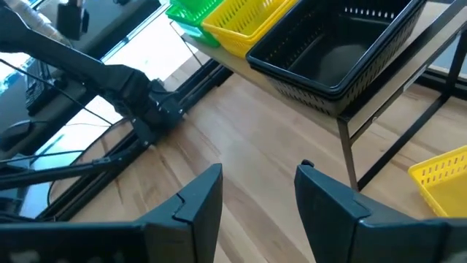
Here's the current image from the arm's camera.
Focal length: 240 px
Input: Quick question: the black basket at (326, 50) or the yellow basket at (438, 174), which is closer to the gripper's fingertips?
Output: the black basket
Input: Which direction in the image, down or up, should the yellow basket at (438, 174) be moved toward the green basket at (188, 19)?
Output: up
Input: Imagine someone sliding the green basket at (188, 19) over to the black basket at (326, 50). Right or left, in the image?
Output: right
